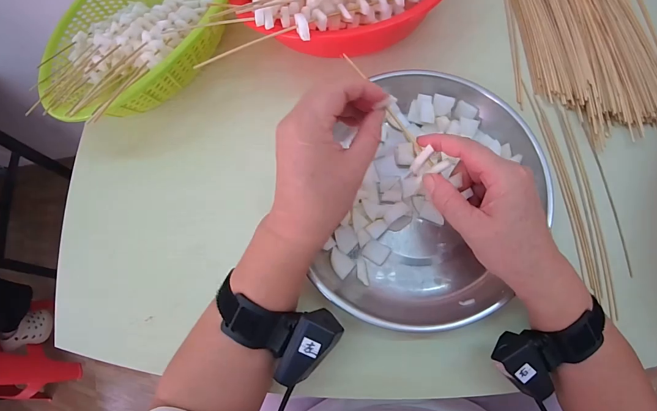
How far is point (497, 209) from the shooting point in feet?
0.784

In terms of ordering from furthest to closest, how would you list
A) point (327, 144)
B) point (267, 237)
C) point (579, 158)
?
1. point (579, 158)
2. point (267, 237)
3. point (327, 144)

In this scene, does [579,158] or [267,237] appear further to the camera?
[579,158]

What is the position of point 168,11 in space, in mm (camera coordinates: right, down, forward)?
(-202, -238, 390)

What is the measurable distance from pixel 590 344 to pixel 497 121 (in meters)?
0.233

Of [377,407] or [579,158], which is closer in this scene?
[579,158]

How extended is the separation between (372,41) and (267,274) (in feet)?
0.797

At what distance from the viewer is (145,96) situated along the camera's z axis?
387 millimetres

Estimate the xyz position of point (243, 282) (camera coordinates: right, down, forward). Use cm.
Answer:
(-6.6, 5.9, 28.0)

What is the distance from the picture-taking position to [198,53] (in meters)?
0.396

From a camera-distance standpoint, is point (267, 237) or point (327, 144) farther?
point (267, 237)

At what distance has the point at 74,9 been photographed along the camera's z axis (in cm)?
40.0

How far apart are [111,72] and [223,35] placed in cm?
15.2

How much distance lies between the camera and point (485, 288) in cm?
31.3

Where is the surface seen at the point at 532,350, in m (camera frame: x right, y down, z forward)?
(0.155, 0.111, 0.241)

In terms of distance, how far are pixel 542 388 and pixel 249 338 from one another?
24.5 centimetres

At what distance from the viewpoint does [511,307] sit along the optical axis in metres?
0.300

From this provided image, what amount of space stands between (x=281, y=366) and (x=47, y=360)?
1.203 m

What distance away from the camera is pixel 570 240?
1.044 feet

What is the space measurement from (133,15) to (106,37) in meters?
0.077

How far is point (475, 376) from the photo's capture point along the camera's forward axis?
30.3 centimetres

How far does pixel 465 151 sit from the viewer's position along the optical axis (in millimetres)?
255

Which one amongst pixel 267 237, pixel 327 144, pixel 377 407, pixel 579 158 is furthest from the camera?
pixel 377 407
